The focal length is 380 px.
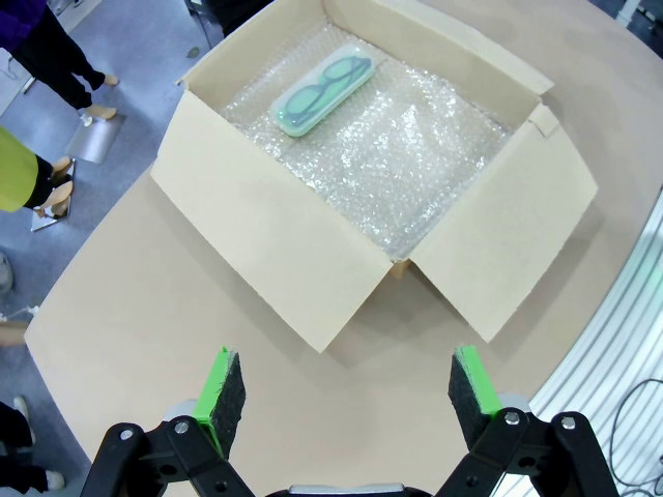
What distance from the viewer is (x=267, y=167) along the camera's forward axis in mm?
378

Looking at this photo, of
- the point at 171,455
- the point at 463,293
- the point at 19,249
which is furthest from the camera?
the point at 19,249

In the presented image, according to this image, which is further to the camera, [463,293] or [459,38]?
[459,38]

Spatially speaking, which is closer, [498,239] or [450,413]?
[498,239]

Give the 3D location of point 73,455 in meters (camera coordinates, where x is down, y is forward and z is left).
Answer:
(0.993, 1.348, 1.274)

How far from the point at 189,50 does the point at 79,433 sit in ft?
6.45

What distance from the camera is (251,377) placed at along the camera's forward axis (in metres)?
0.42

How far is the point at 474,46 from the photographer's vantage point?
398 mm

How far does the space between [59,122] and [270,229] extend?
2401 millimetres

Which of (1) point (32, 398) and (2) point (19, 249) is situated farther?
(2) point (19, 249)

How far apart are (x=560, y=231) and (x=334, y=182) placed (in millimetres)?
276

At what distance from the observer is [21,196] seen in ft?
4.41

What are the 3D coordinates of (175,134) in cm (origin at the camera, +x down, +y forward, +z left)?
(-15.4, 43.7, 19.9)

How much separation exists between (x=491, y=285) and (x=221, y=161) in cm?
32.0

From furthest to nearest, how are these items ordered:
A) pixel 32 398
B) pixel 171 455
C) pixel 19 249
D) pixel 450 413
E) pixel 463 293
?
1. pixel 19 249
2. pixel 32 398
3. pixel 450 413
4. pixel 463 293
5. pixel 171 455

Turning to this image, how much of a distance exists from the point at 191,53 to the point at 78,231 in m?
1.12

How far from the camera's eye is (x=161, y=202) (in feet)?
1.64

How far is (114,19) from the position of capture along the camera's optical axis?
80.21 inches

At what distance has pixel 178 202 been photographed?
0.45 metres

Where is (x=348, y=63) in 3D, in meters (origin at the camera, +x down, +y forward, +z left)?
(-0.264, 0.476, -0.024)

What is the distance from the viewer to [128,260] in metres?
0.49

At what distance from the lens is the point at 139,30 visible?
192.1cm

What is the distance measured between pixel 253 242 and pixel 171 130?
19.7cm
